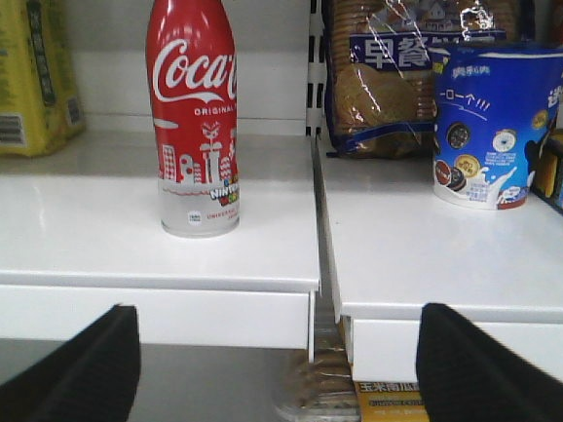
Quick check: fingertips to the coke, along the approach axis, how far in inches?

7 inches.

Where's the coke relative to the claw, left or right?

Left.

wrist view, fingers at the coke, up or down?

Up.

